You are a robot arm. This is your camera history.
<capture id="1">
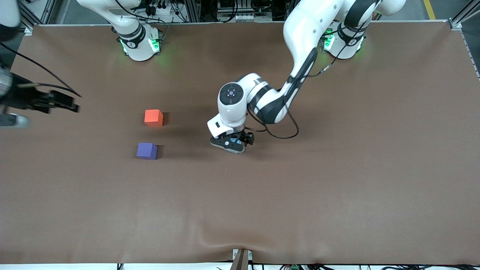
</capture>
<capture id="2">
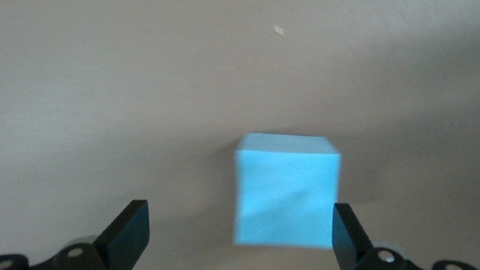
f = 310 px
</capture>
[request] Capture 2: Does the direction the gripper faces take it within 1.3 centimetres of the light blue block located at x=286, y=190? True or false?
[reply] False.
